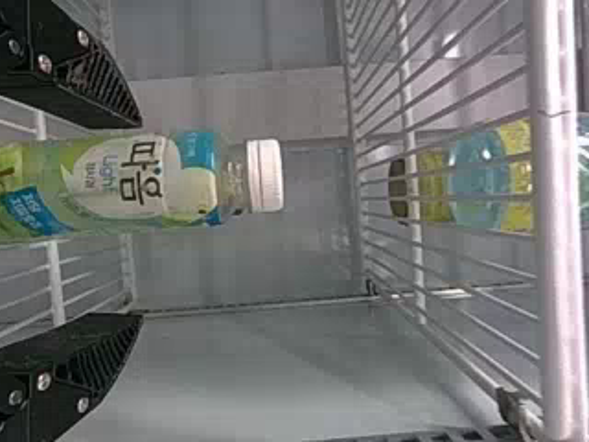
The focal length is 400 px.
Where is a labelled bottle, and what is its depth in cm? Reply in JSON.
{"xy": [37, 190], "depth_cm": 19.6}
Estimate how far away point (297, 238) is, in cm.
49.3
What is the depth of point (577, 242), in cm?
14.5
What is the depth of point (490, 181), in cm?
20.3
